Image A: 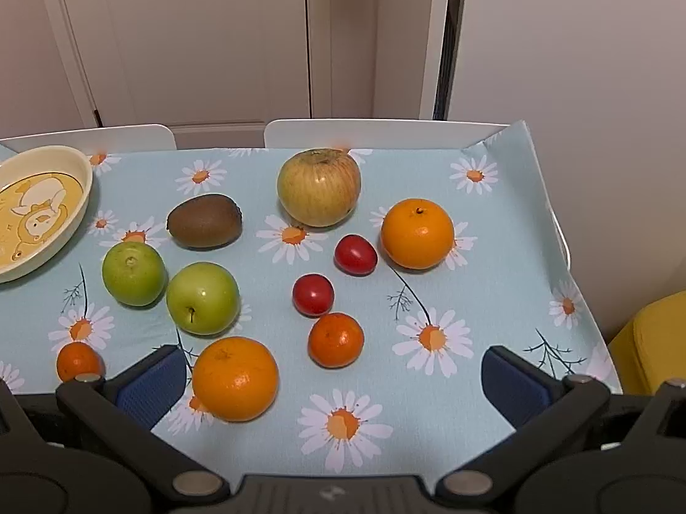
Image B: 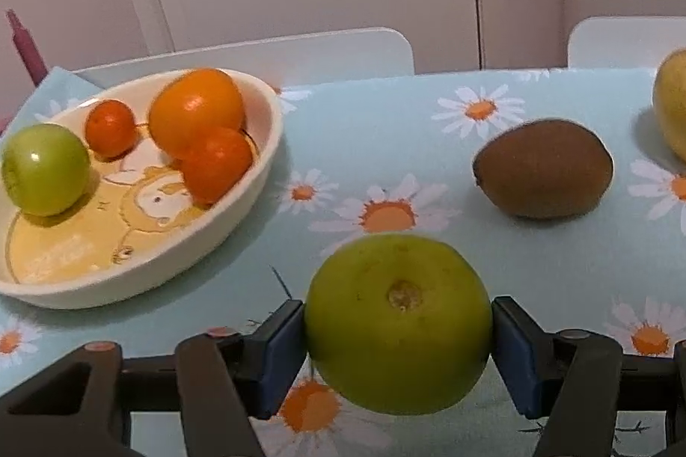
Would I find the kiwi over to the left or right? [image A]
left

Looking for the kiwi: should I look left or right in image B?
right

